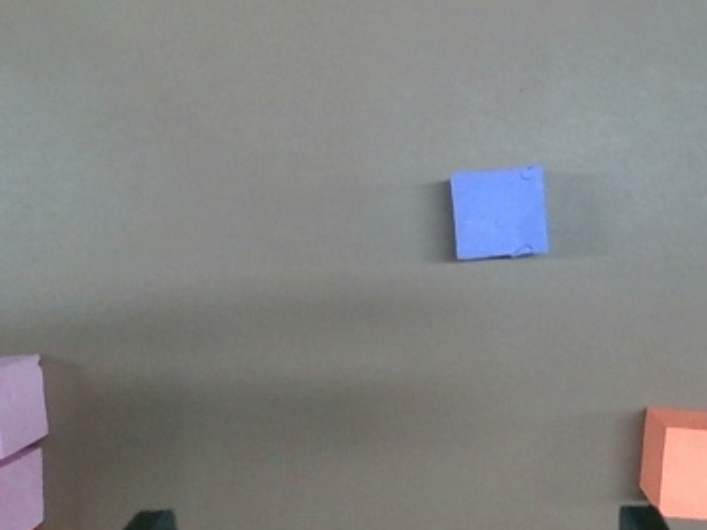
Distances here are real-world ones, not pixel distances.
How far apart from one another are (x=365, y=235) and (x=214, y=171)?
12.5cm

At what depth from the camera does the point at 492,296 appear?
557mm

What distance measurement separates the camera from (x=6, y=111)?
1.991ft

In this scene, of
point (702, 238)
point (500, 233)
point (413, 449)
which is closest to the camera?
point (500, 233)

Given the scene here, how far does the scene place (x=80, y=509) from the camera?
0.62 m

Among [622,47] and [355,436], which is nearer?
[622,47]

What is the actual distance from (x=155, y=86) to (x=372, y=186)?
182 mm

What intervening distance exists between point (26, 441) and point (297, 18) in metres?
0.38

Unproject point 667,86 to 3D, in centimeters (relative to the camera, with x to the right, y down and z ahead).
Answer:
(23.2, -13.3, 52.6)

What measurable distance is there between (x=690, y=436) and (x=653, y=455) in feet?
0.13

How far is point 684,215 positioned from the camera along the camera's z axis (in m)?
0.53

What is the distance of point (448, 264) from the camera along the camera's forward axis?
560mm

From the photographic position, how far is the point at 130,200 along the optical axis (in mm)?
596

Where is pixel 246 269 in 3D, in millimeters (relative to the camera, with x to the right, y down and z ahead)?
(-79, 3, 585)

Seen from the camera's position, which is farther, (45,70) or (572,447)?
(45,70)

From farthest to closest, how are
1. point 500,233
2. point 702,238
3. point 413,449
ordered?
point 413,449
point 702,238
point 500,233

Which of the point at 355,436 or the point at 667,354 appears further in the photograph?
the point at 355,436

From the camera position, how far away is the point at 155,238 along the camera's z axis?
23.40 inches

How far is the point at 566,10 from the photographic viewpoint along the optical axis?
0.54 meters

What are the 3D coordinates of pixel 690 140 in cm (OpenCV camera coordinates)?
(24.9, -9.3, 52.6)

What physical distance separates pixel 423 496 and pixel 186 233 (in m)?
0.27

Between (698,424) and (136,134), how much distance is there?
46.4 cm

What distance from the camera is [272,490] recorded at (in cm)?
59.3
